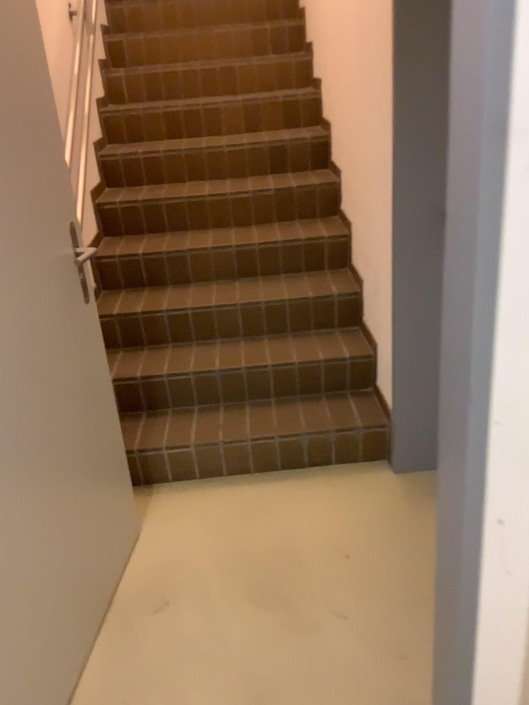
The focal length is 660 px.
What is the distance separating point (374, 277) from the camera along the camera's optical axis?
247 cm

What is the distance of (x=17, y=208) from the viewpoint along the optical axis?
1.46 metres

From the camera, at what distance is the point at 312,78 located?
143 inches

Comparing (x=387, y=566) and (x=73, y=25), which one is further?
(x=73, y=25)

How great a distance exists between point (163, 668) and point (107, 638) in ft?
0.67

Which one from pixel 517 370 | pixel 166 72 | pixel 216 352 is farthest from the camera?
pixel 166 72

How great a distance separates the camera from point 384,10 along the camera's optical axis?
193cm

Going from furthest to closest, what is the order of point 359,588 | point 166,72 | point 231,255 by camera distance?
point 166,72, point 231,255, point 359,588

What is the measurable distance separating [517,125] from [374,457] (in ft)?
6.27

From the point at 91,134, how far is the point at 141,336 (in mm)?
1006

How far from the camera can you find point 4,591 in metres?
1.34

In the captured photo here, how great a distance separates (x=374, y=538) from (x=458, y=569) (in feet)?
3.69

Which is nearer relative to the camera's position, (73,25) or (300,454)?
(300,454)

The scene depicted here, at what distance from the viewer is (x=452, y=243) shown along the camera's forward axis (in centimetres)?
88

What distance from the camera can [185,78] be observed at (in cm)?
369

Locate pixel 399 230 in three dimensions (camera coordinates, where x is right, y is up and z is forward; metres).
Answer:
(0.46, 0.41, 2.23)

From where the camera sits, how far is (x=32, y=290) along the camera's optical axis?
4.96 ft

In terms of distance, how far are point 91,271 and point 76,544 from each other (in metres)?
1.57

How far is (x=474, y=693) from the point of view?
42.7 inches

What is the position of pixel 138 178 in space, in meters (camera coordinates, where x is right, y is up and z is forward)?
(-0.63, 0.88, 3.32)

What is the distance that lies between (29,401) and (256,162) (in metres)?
2.17

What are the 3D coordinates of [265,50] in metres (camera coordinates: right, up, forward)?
(0.01, 1.78, 3.88)

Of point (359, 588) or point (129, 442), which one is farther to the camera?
point (129, 442)
